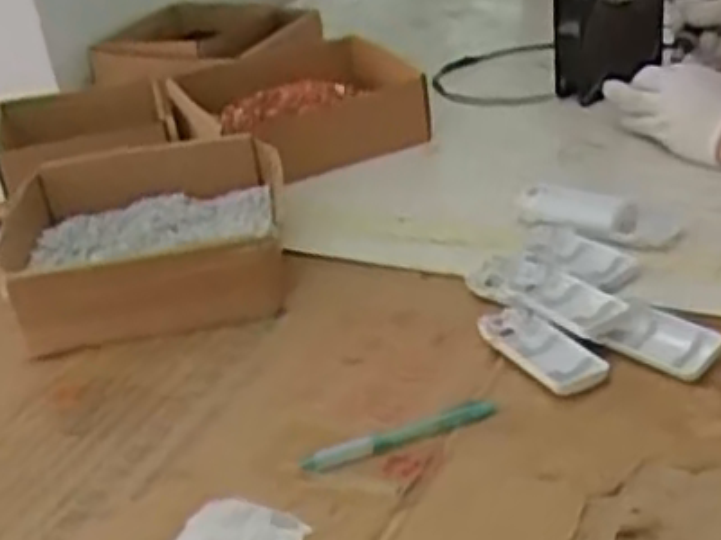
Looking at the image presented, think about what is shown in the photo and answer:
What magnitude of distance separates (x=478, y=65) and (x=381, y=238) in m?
0.307

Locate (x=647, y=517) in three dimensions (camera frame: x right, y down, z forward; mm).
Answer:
(160, 138, 606)

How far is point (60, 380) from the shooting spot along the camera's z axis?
0.769 metres

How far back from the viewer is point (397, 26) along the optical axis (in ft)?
4.328

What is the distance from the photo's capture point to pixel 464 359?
75.4cm

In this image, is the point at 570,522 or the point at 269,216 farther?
the point at 269,216

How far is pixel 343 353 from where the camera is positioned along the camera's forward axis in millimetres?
774

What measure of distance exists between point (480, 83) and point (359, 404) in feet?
1.570

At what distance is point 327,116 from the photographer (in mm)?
1023

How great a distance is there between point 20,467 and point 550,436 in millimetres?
331

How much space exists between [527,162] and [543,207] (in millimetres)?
125

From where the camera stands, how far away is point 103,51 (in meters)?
1.138

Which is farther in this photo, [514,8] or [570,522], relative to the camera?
[514,8]

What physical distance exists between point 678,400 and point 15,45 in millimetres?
858

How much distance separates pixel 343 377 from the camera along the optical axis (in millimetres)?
750

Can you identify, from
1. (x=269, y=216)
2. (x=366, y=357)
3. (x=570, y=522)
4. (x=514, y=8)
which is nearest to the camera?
(x=570, y=522)

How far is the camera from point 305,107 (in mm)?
1022

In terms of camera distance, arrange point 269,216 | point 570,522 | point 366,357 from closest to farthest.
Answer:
point 570,522
point 366,357
point 269,216

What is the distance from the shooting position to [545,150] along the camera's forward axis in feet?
3.248

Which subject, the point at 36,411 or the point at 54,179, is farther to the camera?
the point at 54,179

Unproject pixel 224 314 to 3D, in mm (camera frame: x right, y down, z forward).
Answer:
(-100, 32, 812)

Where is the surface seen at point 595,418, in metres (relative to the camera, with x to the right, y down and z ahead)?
(0.146, 0.092, 0.677)

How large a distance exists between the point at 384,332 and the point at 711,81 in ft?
1.193
